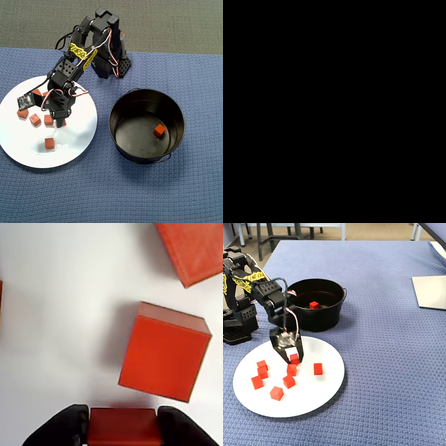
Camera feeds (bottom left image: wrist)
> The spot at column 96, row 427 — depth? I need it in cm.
about 9.6 cm
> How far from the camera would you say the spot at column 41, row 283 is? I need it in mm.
about 107 mm
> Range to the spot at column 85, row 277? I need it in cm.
about 10.5 cm
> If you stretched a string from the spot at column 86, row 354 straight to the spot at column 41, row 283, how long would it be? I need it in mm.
about 27 mm
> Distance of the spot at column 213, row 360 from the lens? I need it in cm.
about 10.7 cm
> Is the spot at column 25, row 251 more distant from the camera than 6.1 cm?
yes
